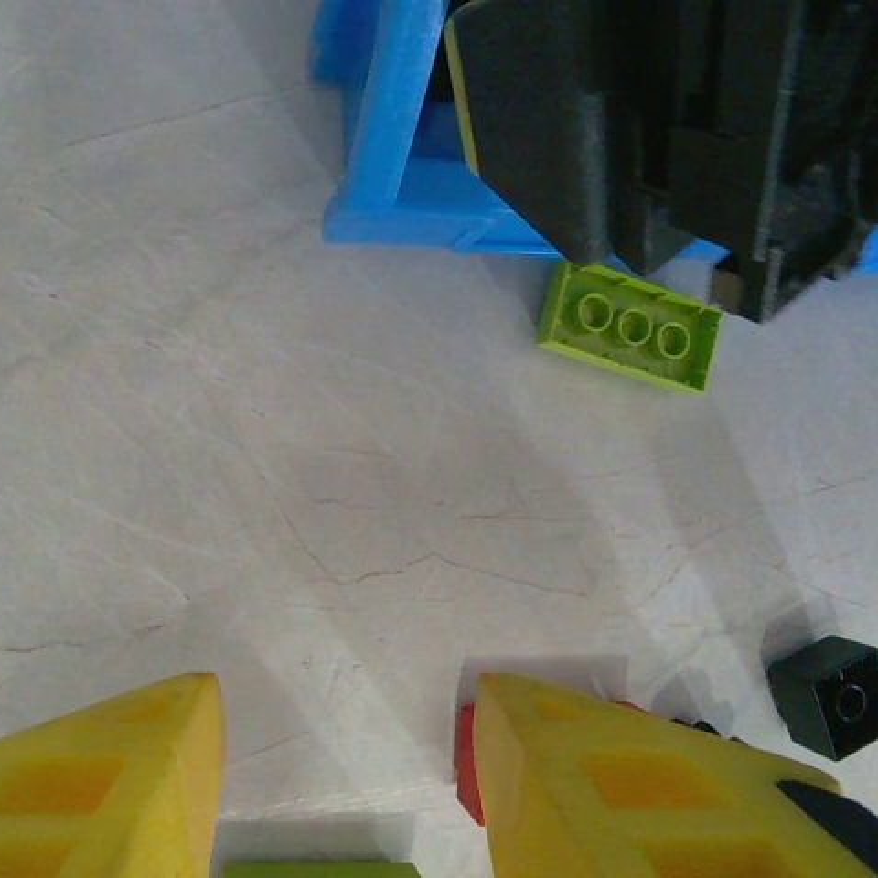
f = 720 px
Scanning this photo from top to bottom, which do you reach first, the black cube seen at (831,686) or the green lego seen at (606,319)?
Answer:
the green lego
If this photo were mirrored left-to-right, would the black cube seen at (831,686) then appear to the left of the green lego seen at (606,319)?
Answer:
yes
